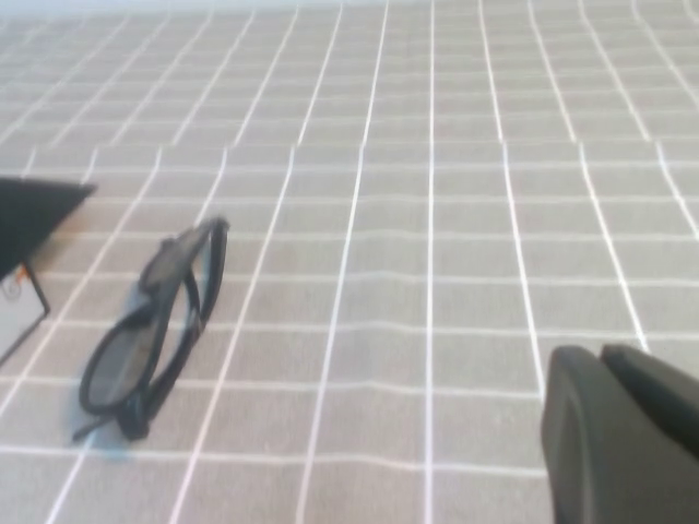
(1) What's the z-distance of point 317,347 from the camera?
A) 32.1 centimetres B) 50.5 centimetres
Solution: A)
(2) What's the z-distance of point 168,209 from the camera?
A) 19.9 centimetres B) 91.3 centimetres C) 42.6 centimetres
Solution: C)
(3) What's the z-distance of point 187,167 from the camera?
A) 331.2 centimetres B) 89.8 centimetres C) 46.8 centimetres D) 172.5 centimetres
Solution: C)
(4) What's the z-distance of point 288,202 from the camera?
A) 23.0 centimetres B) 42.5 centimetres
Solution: B)
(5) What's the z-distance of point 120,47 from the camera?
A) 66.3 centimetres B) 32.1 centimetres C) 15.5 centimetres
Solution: A)
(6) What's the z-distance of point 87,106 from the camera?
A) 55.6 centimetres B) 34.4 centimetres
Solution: A)
